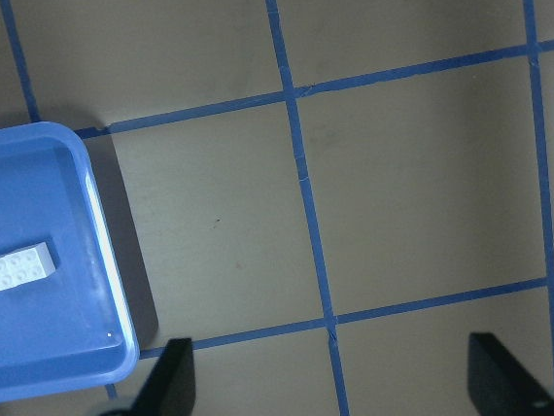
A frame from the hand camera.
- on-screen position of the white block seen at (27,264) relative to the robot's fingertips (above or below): above
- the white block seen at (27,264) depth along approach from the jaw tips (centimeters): 27.2
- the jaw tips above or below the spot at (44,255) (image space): below
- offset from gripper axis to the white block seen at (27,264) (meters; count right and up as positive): [-0.272, -0.053]
